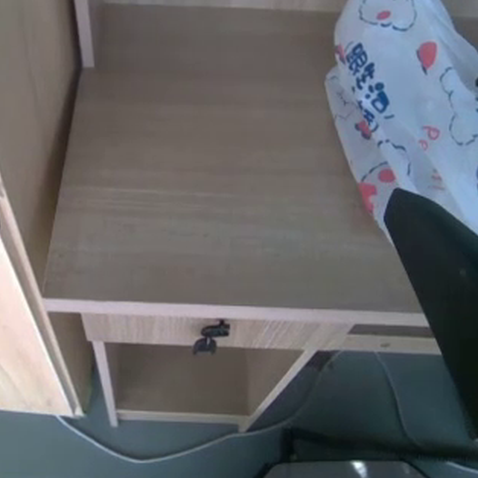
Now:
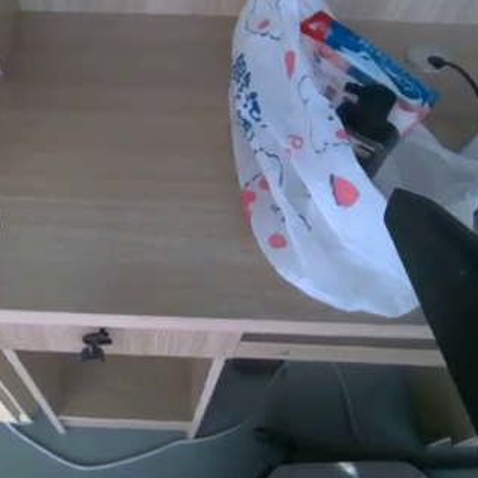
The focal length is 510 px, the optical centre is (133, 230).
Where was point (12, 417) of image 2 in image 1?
[70, 411]
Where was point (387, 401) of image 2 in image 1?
[436, 395]
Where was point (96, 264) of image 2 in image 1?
[218, 256]
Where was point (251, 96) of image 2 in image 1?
[377, 87]
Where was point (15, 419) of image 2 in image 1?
[72, 412]
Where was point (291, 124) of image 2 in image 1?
[425, 115]
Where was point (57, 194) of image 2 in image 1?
[168, 186]
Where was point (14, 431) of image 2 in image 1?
[66, 425]
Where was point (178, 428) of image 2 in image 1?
[233, 422]
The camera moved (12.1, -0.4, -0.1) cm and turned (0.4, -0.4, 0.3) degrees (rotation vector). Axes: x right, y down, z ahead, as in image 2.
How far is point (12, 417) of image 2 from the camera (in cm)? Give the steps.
In image 1: (70, 411)
Lens distortion: small
With the camera's turn undone = (70, 411) rotated by (-0.4, 0.4, -0.3) degrees = (74, 415)
Parallax in x = 74 - 12 = 62 px
Pixels from centre = 74 - 133 = -59 px
Depth = (focal length × move right - pixels from centre × move ahead) / parallax = (510 × 12.1 - (-59) × (-0.1)) / 62 = (6171 - 5.9) / 62 = 6165.1 / 62 = 99.4 cm
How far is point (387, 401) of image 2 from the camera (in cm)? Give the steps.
In image 1: (436, 395)
Lens distortion: too large to triangulate
Depth by eye ≈ 108.5 cm
